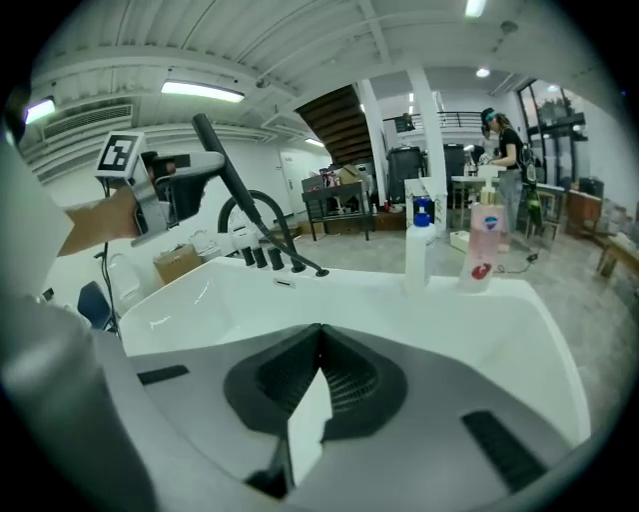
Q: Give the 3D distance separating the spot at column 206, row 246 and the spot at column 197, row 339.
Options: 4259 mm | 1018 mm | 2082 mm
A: 2082 mm
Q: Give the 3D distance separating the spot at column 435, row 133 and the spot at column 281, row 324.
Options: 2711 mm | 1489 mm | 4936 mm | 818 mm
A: 2711 mm
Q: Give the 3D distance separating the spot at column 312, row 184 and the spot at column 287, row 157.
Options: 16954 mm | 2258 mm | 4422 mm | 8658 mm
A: 2258 mm
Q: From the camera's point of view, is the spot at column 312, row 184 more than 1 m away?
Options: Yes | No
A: Yes
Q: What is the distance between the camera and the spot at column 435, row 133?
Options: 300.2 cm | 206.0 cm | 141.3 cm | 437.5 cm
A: 141.3 cm
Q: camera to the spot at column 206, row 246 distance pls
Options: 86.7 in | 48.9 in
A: 86.7 in
